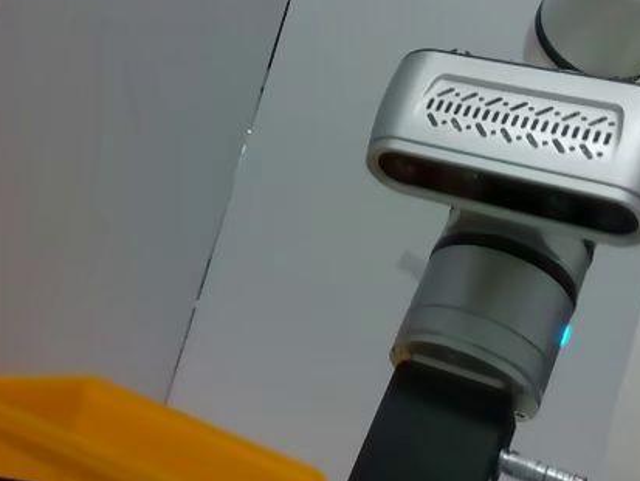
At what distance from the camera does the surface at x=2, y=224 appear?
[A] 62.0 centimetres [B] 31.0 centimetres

A

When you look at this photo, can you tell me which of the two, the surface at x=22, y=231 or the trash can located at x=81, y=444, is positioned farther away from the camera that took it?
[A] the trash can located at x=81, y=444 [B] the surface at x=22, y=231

B

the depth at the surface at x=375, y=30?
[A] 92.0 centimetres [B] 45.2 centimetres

A

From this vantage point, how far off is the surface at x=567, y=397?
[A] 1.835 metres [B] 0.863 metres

B

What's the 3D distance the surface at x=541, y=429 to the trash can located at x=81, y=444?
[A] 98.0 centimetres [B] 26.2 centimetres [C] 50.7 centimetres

C

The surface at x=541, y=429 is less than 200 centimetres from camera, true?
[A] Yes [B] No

A

